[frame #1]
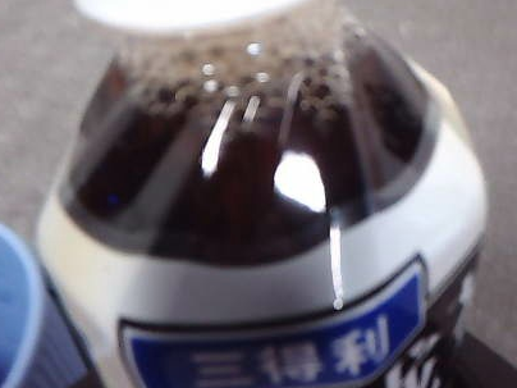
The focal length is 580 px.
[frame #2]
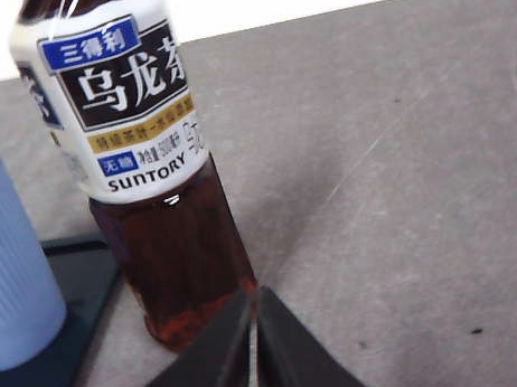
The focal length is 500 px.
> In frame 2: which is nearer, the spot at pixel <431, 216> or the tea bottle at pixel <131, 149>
The tea bottle at pixel <131, 149>.
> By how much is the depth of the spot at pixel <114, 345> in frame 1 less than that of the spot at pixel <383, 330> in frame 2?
178 mm.
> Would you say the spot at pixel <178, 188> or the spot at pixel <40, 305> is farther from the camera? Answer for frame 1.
The spot at pixel <40, 305>.
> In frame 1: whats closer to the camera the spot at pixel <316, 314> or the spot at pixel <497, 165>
The spot at pixel <316, 314>.
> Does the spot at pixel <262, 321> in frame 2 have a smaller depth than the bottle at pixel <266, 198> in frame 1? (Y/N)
N.
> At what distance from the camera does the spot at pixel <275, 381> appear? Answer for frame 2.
95 mm.
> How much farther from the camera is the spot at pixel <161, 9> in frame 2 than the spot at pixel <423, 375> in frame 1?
107 mm.
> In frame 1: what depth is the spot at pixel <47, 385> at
137 mm.
